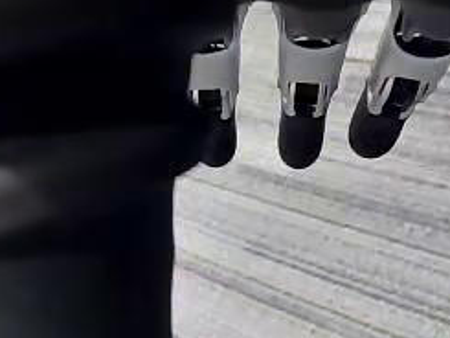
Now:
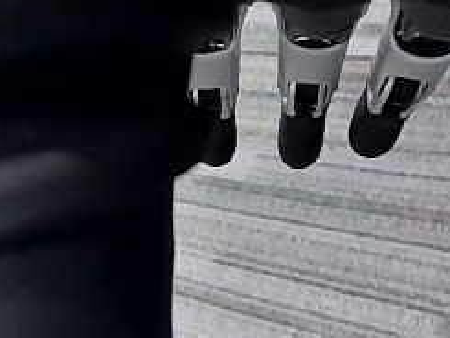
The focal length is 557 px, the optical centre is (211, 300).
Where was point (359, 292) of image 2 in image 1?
[382, 297]
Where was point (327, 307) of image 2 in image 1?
[349, 308]
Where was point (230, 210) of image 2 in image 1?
[268, 202]
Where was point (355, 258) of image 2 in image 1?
[384, 262]
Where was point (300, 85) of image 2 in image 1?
on the gripper
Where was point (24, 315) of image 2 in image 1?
on the gripper
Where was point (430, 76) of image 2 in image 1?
on the gripper
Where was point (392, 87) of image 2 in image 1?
on the gripper
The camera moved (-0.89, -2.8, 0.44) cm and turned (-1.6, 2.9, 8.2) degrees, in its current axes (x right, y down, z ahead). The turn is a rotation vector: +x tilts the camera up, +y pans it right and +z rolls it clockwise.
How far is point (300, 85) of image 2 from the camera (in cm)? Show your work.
Same point in image 1: it moves with the camera, so can't triangulate
Depth ≈ 16.1 cm
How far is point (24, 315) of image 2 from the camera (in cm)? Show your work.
Same point in image 1: it moves with the camera, so can't triangulate
Depth ≈ 5.9 cm
